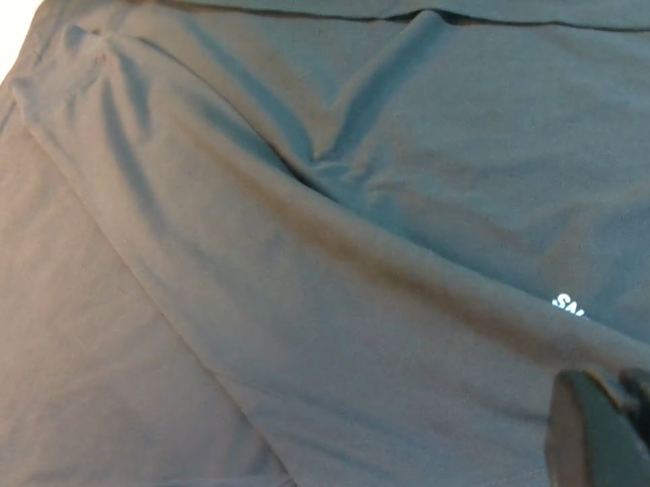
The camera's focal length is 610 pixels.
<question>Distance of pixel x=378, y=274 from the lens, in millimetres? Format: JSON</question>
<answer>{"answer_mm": 365}</answer>
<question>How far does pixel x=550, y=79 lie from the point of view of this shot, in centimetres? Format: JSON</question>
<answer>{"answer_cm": 39.0}</answer>
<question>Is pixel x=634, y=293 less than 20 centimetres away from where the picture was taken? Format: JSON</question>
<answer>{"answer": false}</answer>
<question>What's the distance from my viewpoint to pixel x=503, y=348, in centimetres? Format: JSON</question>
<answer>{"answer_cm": 32.2}</answer>
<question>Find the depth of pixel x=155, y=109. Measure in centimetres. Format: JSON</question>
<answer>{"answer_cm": 48.6}</answer>
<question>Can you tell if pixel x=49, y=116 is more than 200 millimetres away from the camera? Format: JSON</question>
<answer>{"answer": true}</answer>
